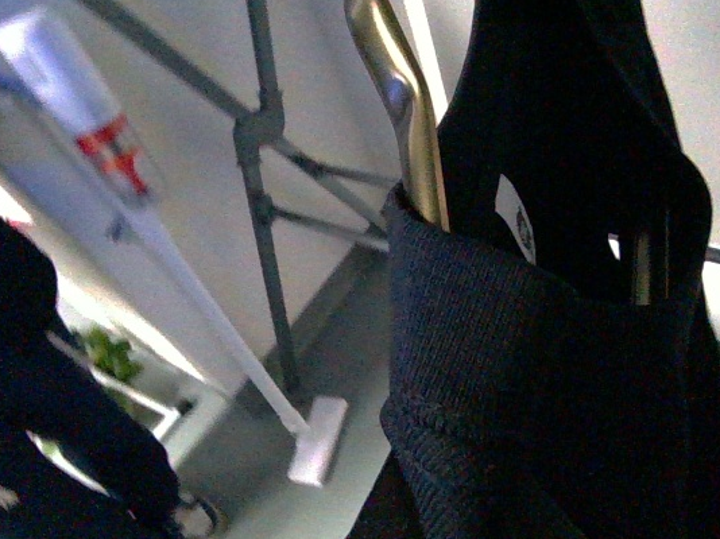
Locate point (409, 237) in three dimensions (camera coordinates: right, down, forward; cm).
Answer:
(0.7, -0.4, 7.2)

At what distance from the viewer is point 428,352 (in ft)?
0.224

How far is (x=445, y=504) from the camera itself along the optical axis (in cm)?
6.5

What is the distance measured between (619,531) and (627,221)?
0.115 metres

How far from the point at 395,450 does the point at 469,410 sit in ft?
0.039

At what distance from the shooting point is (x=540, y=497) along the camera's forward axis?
0.217 feet

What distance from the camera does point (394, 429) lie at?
0.071 meters

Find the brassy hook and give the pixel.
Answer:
(395,86)

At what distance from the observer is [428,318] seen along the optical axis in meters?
0.069

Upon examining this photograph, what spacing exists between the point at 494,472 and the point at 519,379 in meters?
0.013

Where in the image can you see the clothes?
(557, 357)

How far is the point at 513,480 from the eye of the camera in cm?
6.6

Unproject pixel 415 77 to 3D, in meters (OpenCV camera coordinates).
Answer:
(0.008, -0.028, 0.080)

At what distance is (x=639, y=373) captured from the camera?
0.358ft

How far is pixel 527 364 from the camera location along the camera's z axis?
0.218 ft

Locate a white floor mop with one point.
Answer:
[211, 313]
